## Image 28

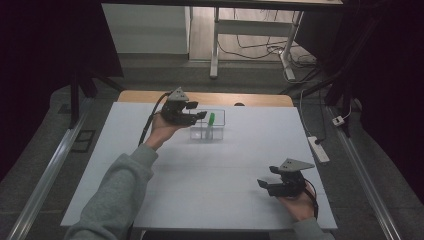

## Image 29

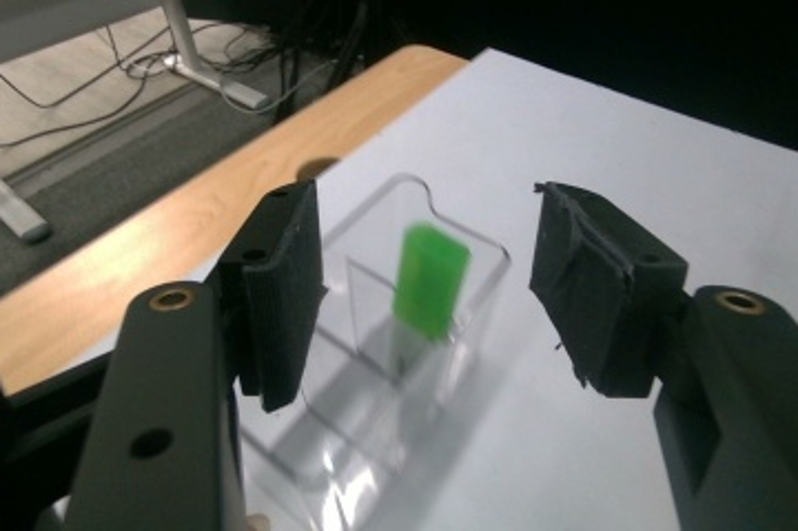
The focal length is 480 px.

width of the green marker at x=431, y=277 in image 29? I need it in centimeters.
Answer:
2.4 centimeters
